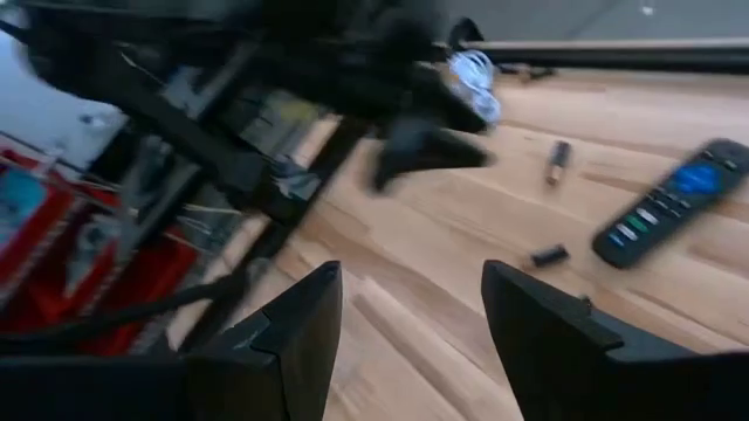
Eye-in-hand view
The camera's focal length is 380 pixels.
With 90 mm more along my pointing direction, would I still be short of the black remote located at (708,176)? Yes.
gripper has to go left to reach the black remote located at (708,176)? No.
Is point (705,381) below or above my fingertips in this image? Below.
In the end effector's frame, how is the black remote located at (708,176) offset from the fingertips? Right by 259 mm / down by 26 mm / forward by 205 mm.
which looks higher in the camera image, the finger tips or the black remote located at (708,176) The black remote located at (708,176).
